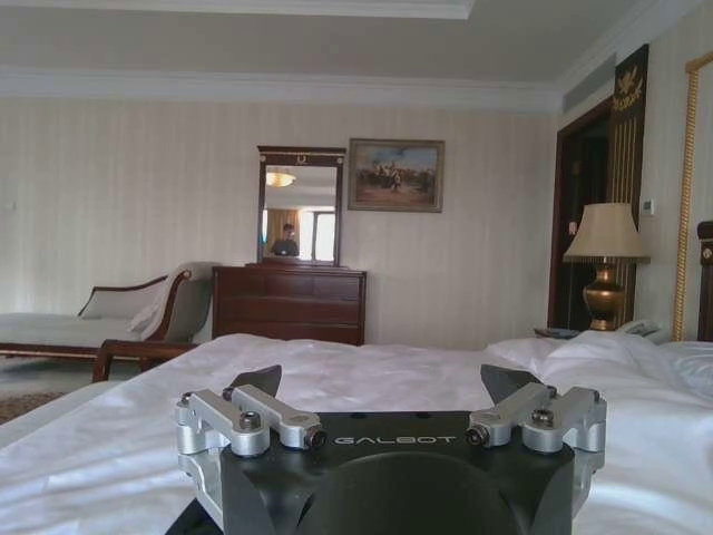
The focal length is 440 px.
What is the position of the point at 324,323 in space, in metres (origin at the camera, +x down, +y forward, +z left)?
(0.373, 3.269, 0.249)

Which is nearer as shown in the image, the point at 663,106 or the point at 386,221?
the point at 663,106

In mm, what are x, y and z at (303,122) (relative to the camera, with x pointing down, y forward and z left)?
(-1279, 3701, 461)

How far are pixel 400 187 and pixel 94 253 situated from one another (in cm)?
268.3

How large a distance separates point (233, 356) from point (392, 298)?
2395 mm

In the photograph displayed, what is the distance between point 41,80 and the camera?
12.203 ft

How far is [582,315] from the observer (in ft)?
11.561

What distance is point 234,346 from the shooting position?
1.572 metres

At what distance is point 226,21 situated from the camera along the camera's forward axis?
2.850m

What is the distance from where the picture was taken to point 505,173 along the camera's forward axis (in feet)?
12.108

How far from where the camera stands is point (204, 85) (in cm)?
370.0

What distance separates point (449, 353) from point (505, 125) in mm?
2702

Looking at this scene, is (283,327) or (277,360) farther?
(283,327)

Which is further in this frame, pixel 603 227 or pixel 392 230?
pixel 392 230

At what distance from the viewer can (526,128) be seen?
3.676 meters

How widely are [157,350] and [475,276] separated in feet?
8.744

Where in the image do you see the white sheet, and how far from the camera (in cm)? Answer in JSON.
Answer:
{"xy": [100, 457], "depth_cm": 69.4}

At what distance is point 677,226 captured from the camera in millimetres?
2183
